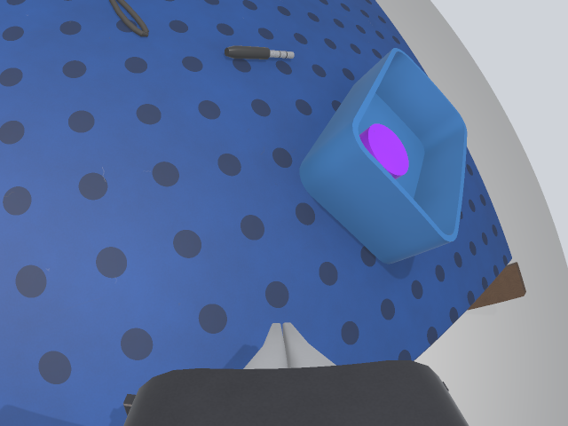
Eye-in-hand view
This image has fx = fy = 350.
Would lining up on the point at x=442, y=226 mean heading right?
Yes.
The bin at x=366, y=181 on the left side of the tool?
No.
Would a 0.09 m advance of the TCP along its approach vector fall short of the point at x=290, y=126?
Yes.
Sideways move to line up with the plug, please. Use meters.
It's 0.013 m to the left.
is it lined up with the cylinder within 0.05 m or not
No.
What's the sideways correction so the jaws line up with the point at x=290, y=126? Use meters.
It's 0.014 m to the right.
